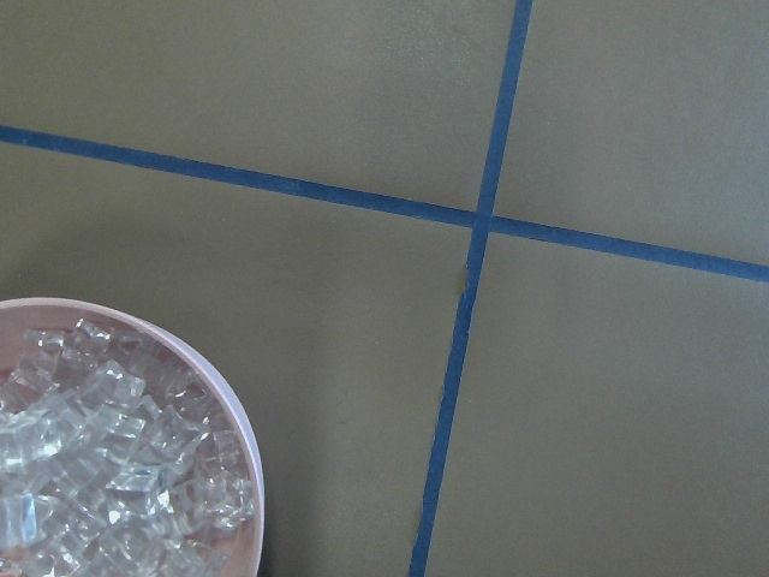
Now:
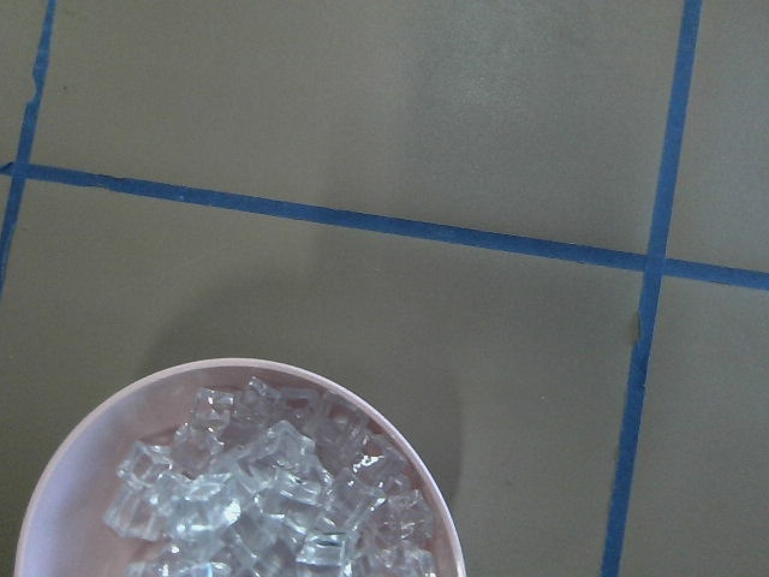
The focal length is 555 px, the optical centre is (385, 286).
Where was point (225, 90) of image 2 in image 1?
[70, 32]
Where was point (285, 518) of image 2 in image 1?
[108, 452]
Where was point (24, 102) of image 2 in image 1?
out of view
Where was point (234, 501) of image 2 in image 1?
[58, 437]
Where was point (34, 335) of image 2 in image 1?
out of view
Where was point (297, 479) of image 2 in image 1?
[123, 416]
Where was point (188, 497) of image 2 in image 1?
[2, 430]
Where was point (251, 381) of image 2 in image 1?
[79, 323]
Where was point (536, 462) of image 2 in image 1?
[369, 402]
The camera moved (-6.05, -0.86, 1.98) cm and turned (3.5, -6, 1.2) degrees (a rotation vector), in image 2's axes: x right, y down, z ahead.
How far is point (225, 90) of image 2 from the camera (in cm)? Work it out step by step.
Same point in image 1: (70, 32)
Lens distortion: small
Without the rotation = (70, 32) rotated by (-3.5, 6, -1.2) degrees = (145, 89)
Disparity in x = 145 - 225 = -80 px
Pixels from centre = 145 - 385 = -240 px
Depth = (focal length * move right - pixels from centre * move ahead) / disparity = (555 * (-6.05) - (-240) * 1.98) / (-80) = (-3357.75 - (-475.2)) / (-80) = -2882.55 / (-80) = 36.0 cm
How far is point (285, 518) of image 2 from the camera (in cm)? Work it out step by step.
Same point in image 1: (108, 452)
Lens distortion: small
Without the rotation = (108, 452) rotated by (-3.5, 6, -1.2) degrees = (176, 486)
Disparity in x = 176 - 285 = -109 px
Pixels from centre = 176 - 385 = -209 px
Depth = (focal length * move right - pixels from centre * move ahead) / disparity = (555 * (-6.05) - (-209) * 1.98) / (-109) = (-3357.75 - (-413.82)) / (-109) = -2943.93 / (-109) = 27.0 cm
